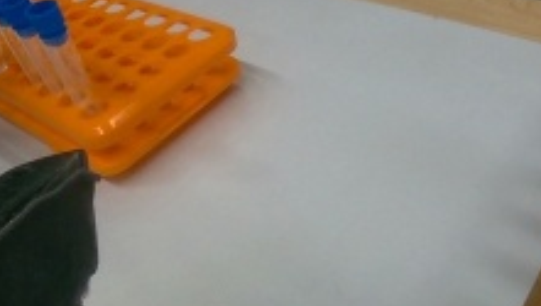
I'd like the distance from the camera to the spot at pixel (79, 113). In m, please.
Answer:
0.309 m.
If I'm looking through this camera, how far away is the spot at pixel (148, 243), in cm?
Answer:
29.4 cm.
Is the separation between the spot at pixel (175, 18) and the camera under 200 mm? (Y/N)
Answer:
N.
